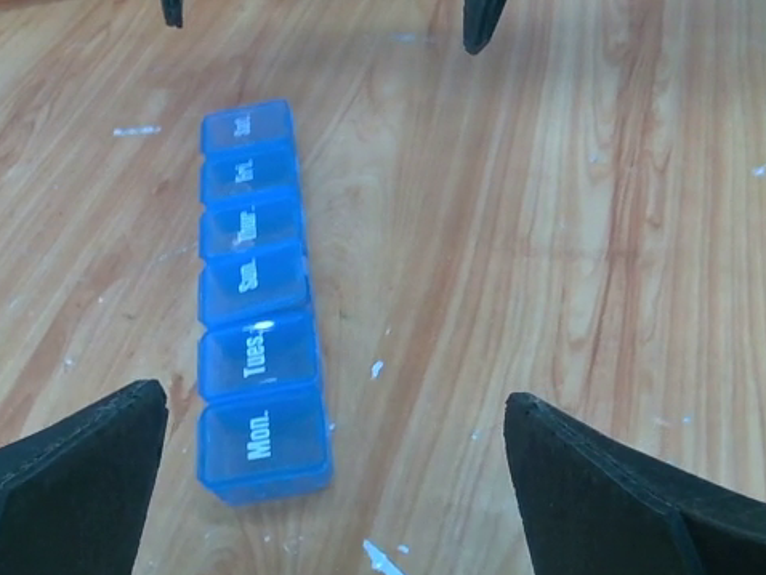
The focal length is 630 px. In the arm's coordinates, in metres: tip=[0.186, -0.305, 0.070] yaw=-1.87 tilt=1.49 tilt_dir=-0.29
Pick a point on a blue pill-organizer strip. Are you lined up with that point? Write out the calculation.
Blue pill-organizer strip: pixel (263, 430)
Going straight down, the gripper lands at: (363, 484)
Offset right in the picture ≈ -0.026 m
Offset up in the picture ≈ 0.009 m
Picture right, in the arm's axes = (cos(yaw), sin(yaw)) = (cos(-1.87), sin(-1.87)) = (-0.295, -0.956)
Picture up, in the arm's axes = (-sin(yaw), cos(yaw)) = (0.956, -0.295)
Move = offset right × picture right + offset up × picture up = -0.026 × (-0.295, -0.956) + 0.009 × (0.956, -0.295) = (0.016, 0.022) m
Goal = tip + move = (0.186, -0.305) + (0.016, 0.022) = (0.202, -0.283) m
Distance to move = √(0.016² + 0.022²) = 0.027 m
Lined up (within 0.02 m)? 0.027 ≥ 0.02, so no
